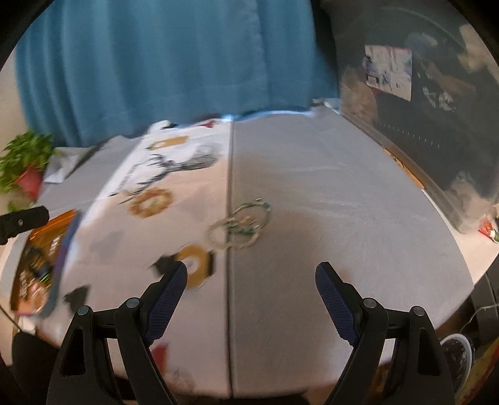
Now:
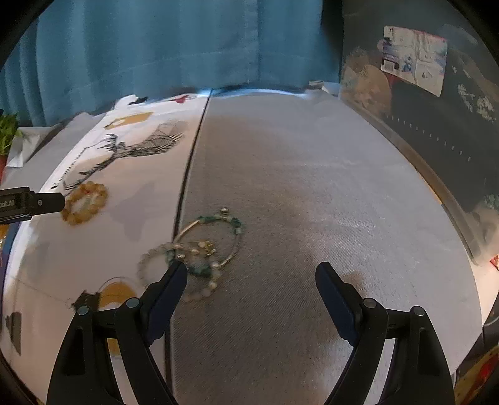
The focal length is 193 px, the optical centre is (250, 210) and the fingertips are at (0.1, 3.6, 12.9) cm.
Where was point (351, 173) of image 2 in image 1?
[348, 172]
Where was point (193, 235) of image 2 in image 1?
[240, 213]
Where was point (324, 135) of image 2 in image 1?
[325, 145]
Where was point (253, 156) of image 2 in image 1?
[274, 166]
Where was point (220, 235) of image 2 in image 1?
[257, 212]
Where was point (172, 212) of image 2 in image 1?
[224, 202]
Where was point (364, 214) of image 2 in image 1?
[358, 198]
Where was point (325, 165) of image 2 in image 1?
[329, 167]
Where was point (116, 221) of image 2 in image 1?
[183, 211]
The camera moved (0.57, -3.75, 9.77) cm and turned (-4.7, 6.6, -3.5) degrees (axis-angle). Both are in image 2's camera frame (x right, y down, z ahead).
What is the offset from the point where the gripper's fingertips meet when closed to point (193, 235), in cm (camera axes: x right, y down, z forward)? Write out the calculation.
In image 1: (240, 213)
Lens distortion: small
Corrected for the turn = (240, 213) rotated by (4.7, -6.6, 3.5) degrees = (218, 196)
Parallax in y = 196 - 235 = -39 px
Pixels from centre = 196 - 210 = -14 px
Depth = (focal length × move down - pixels from centre × move ahead) / parallax = (193 × (-3.75) - (-14) × 9.77) / (-39) = (-723.75 - (-136.78)) / (-39) = -586.97 / (-39) = 15.1 cm
Right of the camera = (x - centre x) × depth / focal length = (193 - 250) × 15.1 / 193 = -4.5 cm
Down from the camera = (y - centre y) × depth / focal length = (235 - 210) × 15.1 / 193 = 2.0 cm
From the fingertips = (right, down, depth) - fingertips = (-4.5, 2.0, 15.1) - (0.1, 3.6, 12.9) = (-4.6, -1.6, 2.2) cm
Between the fingers? no
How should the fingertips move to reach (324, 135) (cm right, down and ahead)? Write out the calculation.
In image 1: (325, 145)
Lens distortion: too large to triangulate
Depth ≈ 27.4 cm
Right of the camera ≈ 11.9 cm
Down from the camera ≈ -12.1 cm
From the fingertips = (right, down, depth) - fingertips = (11.9, -12.1, 27.4) - (0.1, 3.6, 12.9) = (11.8, -15.7, 14.5) cm
Between the fingers? no
